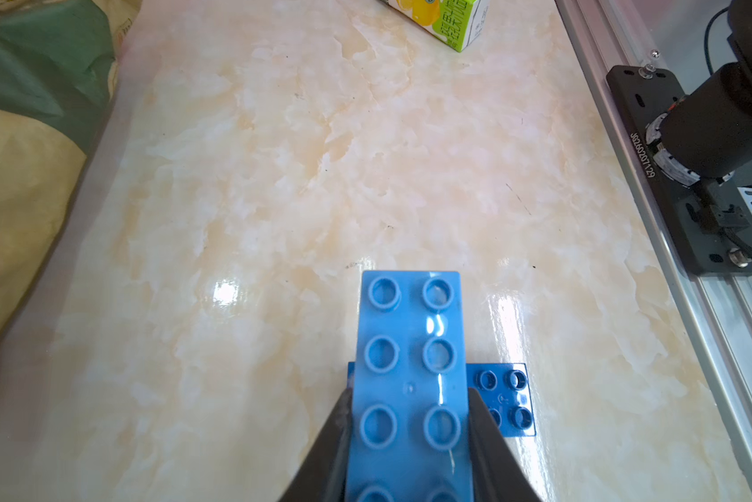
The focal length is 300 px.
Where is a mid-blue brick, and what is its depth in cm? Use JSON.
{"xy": [410, 465], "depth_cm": 7.4}
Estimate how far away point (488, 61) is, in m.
0.290
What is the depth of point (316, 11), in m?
0.289
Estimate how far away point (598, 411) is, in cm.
17.7
